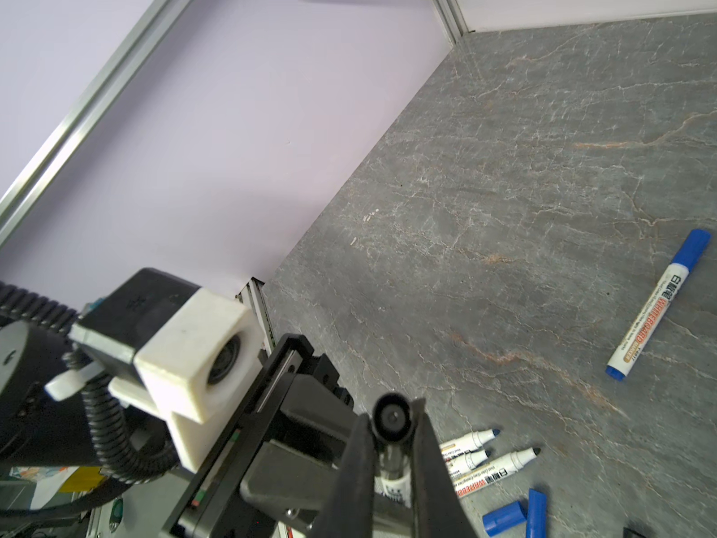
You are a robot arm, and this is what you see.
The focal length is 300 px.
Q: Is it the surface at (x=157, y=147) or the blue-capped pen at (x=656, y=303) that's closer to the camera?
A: the blue-capped pen at (x=656, y=303)
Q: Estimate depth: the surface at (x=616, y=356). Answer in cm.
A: approx. 22.7 cm
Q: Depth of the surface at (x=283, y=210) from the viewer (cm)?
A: approx. 70.3 cm
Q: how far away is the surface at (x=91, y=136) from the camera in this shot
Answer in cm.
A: approx. 53.3 cm
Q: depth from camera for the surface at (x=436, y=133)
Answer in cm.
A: approx. 53.8 cm
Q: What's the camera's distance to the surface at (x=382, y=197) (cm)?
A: approx. 55.8 cm
